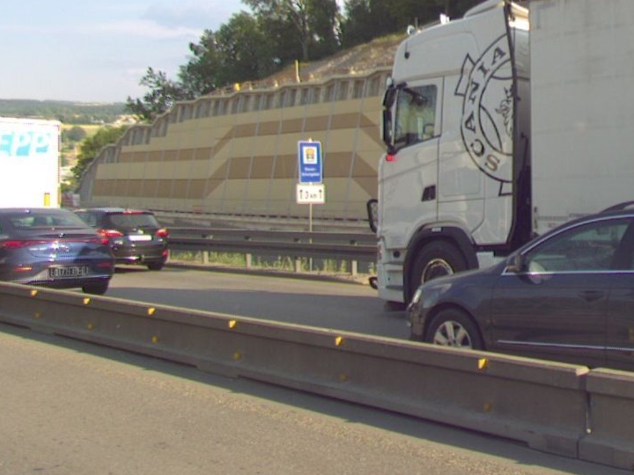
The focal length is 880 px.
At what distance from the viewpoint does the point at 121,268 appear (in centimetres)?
1513

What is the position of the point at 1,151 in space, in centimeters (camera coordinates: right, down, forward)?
(-855, -237, 2673)

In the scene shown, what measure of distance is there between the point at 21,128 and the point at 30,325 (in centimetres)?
1671

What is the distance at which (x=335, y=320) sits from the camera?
11.7 metres

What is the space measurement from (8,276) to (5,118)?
44.9 ft

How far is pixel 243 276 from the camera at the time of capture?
19919mm

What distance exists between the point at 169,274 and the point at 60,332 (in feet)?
34.3

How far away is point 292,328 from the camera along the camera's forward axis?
10947 mm

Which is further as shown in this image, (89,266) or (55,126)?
(55,126)

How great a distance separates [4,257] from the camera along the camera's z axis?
47.3 ft

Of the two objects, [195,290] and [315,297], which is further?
[195,290]

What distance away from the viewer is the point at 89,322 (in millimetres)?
10394

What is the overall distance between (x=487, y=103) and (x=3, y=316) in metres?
6.70

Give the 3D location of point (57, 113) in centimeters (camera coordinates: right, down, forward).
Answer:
(-730, -353, 2747)

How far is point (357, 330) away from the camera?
10.8 m

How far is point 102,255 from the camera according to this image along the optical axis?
49.0 feet

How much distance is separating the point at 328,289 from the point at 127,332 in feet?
23.1

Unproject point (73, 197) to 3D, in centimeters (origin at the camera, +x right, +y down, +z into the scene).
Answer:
(-689, -118, 2771)

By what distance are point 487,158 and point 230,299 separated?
599 centimetres

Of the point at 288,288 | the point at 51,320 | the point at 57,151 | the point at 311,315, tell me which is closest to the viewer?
the point at 51,320

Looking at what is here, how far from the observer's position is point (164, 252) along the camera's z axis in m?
21.5

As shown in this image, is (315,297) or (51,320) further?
(315,297)

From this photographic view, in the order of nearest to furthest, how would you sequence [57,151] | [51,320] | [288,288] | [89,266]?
[51,320]
[89,266]
[288,288]
[57,151]
